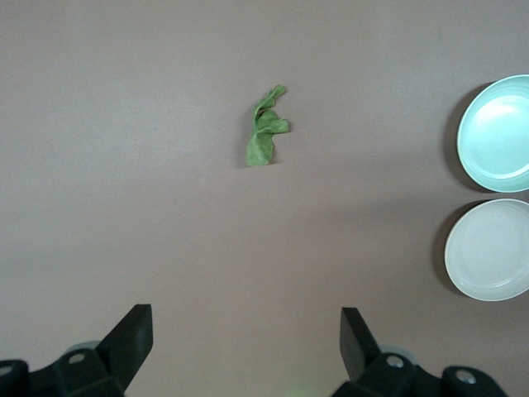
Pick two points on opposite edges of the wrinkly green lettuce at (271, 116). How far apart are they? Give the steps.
Real span ≈ 13.7 cm
Edges: (263, 164), (277, 85)
Span in pixels = √((277 - 263)² + (164 - 85)²) = 80 px
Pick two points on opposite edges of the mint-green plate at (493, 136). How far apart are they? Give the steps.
Real span ≈ 18.3 cm
Edges: (493, 83), (493, 190)
Span in pixels = 190 - 83 = 107 px
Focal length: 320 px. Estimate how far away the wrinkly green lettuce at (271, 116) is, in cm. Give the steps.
Depth = focal length · real span / span in pixels = 320 · 13.7 / 80 = 54.8 cm
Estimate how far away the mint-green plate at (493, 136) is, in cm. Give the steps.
Depth = focal length · real span / span in pixels = 320 · 18.3 / 107 = 54.7 cm
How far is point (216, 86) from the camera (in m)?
0.556
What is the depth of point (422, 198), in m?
0.590
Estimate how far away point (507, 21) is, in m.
0.534
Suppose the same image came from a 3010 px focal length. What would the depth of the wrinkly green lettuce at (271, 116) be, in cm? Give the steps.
Depth = focal length · real span / span in pixels = 3010 · 13.7 / 80 = 515.5 cm
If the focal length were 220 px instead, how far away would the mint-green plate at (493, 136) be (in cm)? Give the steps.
Depth = focal length · real span / span in pixels = 220 · 18.3 / 107 = 37.6 cm
